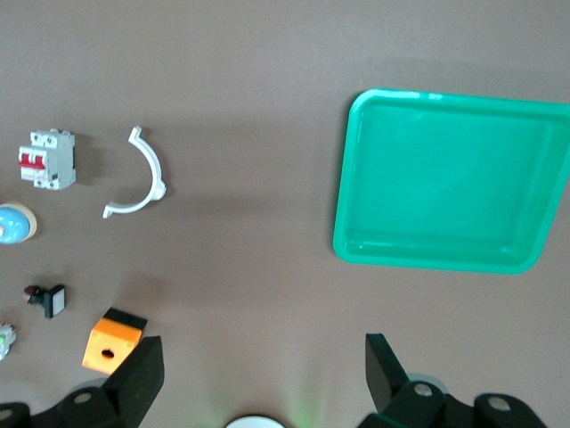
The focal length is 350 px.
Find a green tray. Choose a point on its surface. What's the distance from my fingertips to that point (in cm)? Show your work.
Where the fingertips would meet: at (264, 341), depth ≈ 16.4 cm
Green tray: at (454, 178), depth ≈ 53.1 cm
Ahead = object depth − fingertip depth = 53.1 − 16.4 = 36.7 cm
Right of the fingertips ≈ 27.0 cm
Down from the fingertips ≈ -11.6 cm
Distance = √(ahead² + right² + down²) = √(36.7² + 27.0² + (-11.6)²) = 47.0 cm
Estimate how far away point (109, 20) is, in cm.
45.8
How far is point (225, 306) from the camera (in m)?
0.608
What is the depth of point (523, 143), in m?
0.512
